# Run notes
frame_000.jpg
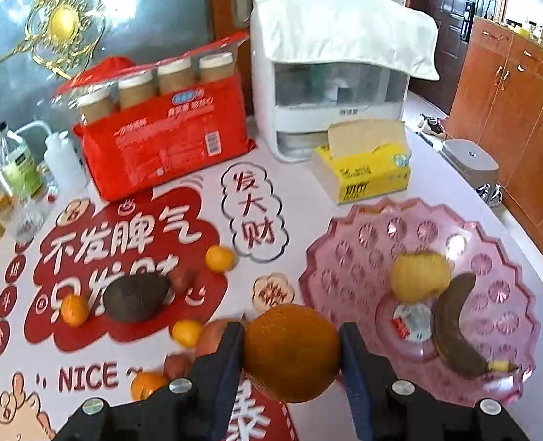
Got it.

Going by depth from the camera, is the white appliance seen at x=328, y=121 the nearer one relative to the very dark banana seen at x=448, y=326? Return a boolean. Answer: False
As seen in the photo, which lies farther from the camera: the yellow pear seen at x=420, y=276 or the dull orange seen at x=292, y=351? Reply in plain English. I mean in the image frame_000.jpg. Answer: Of the yellow pear seen at x=420, y=276 and the dull orange seen at x=292, y=351, the more remote from the camera is the yellow pear.
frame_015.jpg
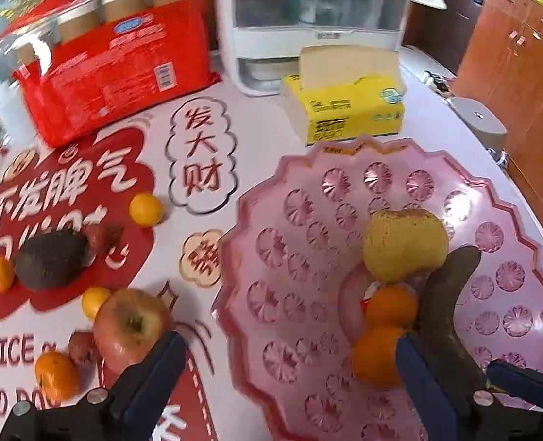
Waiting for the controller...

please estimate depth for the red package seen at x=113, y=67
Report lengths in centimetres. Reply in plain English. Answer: The estimated depth of the red package seen at x=113, y=67 from the camera is 32.7 cm.
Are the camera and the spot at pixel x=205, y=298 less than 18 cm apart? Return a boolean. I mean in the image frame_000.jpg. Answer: False
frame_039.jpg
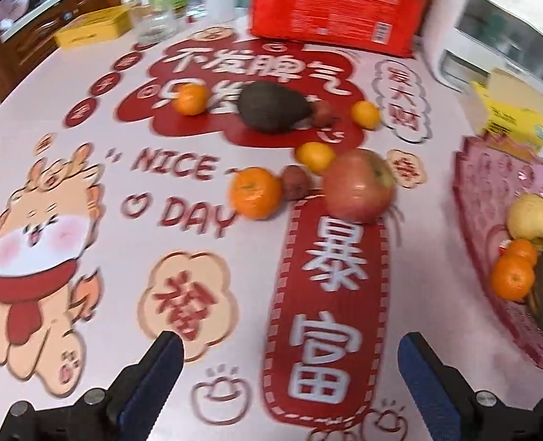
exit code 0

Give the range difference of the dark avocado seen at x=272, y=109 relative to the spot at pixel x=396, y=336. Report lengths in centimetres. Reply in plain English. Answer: Relative to the camera, the dark avocado seen at x=272, y=109 is deeper than the spot at pixel x=396, y=336 by 7.1 cm.
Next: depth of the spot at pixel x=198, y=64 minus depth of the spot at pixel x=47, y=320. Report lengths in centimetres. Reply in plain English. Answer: The depth gap between the spot at pixel x=47, y=320 and the farther spot at pixel x=198, y=64 is 19.2 cm.
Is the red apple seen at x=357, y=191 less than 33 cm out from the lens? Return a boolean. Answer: True
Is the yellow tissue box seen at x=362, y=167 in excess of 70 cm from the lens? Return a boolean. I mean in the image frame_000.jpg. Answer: False
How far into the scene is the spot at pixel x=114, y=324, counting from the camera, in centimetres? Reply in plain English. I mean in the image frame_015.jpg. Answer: The z-distance from the camera to the spot at pixel x=114, y=324 is 17.3 cm.
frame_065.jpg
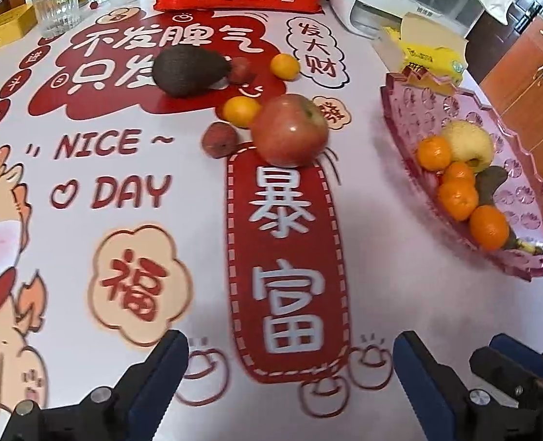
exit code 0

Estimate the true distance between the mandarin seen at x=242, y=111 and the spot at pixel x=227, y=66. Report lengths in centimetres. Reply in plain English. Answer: A string stretched from the mandarin seen at x=242, y=111 to the spot at pixel x=227, y=66 would measure 7.1 cm.
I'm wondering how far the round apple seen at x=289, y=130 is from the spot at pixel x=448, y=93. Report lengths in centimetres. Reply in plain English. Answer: The distance separating the spot at pixel x=448, y=93 and the round apple seen at x=289, y=130 is roughly 25.7 cm.
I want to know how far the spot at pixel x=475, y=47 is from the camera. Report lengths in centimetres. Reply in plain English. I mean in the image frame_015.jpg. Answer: Relative to the camera, the spot at pixel x=475, y=47 sits at a depth of 135.2 cm.
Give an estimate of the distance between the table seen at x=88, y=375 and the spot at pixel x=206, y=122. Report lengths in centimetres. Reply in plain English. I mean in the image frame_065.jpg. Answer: The table seen at x=88, y=375 and the spot at pixel x=206, y=122 are 24.6 cm apart.
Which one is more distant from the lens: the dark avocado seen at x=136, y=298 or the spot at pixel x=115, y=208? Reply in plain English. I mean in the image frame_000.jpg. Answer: Measured from the camera, the farther of the dark avocado seen at x=136, y=298 and the spot at pixel x=115, y=208 is the spot at pixel x=115, y=208.
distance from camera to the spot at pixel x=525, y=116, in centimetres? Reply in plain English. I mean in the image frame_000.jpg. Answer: Looking through the camera, the spot at pixel x=525, y=116 is about 118.5 cm away.
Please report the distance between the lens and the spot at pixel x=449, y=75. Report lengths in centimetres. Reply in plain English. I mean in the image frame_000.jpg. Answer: The distance between the lens and the spot at pixel x=449, y=75 is 217.1 cm.
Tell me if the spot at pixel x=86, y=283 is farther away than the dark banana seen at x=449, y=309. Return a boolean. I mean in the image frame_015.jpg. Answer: True
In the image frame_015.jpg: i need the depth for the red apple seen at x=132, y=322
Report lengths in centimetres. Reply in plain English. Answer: The red apple seen at x=132, y=322 sits 17.8 cm from the camera.
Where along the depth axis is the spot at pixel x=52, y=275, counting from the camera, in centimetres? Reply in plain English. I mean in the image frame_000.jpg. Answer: The spot at pixel x=52, y=275 lies at roughly 37.0 cm from the camera.
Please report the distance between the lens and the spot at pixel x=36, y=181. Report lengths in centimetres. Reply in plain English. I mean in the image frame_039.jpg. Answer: The depth of the spot at pixel x=36, y=181 is 28.7 cm.
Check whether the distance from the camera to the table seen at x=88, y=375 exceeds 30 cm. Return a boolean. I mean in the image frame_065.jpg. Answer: False
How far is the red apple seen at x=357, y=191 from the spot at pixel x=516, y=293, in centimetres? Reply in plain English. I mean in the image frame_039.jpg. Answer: From the red apple seen at x=357, y=191 to the spot at pixel x=516, y=293 it is 18.2 cm.
